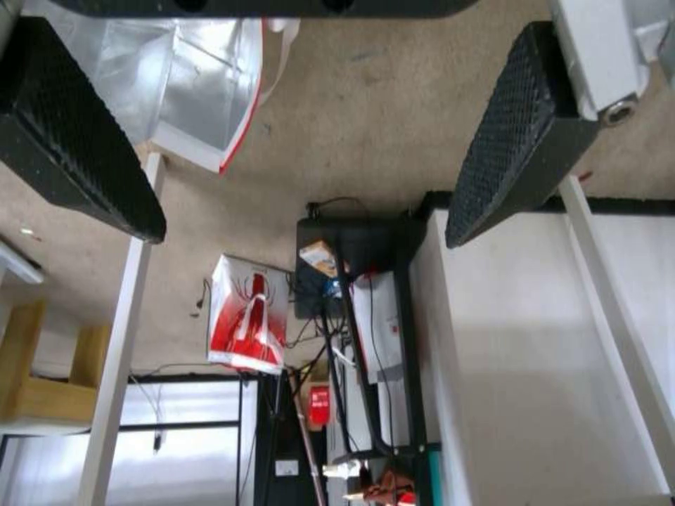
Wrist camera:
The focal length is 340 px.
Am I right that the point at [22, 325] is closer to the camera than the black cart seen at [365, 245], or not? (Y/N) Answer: N.
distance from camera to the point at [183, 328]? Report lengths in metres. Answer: 1.9
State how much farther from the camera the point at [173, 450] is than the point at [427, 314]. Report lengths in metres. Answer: 1.5
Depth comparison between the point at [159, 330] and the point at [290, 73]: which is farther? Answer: point at [159, 330]
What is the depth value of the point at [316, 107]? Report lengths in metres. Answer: 0.8
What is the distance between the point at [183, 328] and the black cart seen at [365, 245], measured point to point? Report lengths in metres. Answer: 1.3
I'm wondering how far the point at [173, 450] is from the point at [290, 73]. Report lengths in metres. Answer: 2.6
